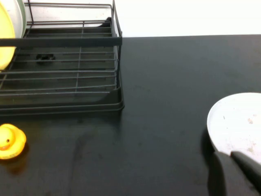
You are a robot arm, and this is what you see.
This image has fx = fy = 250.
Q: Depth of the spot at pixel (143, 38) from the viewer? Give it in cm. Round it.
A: about 66 centimeters
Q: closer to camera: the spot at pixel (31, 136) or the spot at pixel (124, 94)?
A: the spot at pixel (31, 136)
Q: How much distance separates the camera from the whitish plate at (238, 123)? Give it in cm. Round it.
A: about 43 centimeters
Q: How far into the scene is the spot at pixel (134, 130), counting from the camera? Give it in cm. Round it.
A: about 41 centimeters
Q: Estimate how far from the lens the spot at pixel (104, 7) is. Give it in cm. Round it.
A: about 67 centimeters
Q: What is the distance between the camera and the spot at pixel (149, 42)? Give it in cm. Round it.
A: about 64 centimeters
